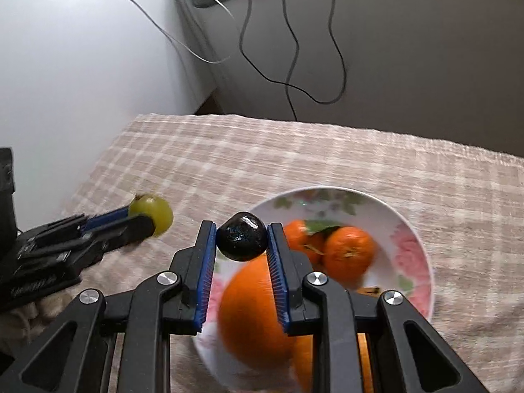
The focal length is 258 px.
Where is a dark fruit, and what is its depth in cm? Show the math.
Position in the image: (242, 237)
Edges: (227, 220), (259, 256)
Size in the image = √((259 − 227)² + (256 − 220)²) = 48 px
Real size ≈ 2.3 cm
Distance from the camera = focal length × real size / size in the image = 258 × 2.3 / 48 = 12.4 cm
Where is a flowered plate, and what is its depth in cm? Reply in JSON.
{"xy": [409, 247], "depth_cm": 14.9}
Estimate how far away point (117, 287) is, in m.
0.242
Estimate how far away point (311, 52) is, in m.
0.505
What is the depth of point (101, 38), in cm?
42.2
